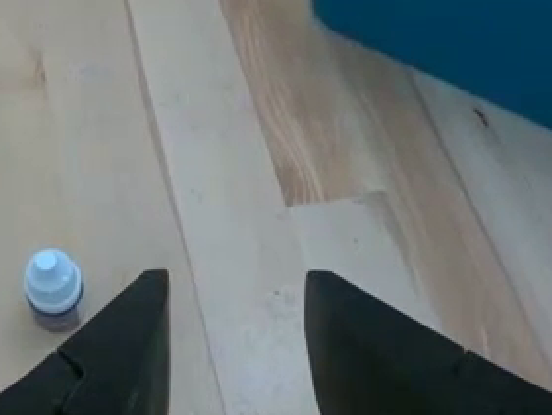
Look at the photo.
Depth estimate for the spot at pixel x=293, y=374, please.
0.231 metres.

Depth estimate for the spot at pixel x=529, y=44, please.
0.270 metres.

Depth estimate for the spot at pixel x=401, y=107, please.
0.298 metres.

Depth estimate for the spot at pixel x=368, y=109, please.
0.294 metres.

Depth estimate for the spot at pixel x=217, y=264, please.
0.244 metres.

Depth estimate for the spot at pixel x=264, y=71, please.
0.292 metres.

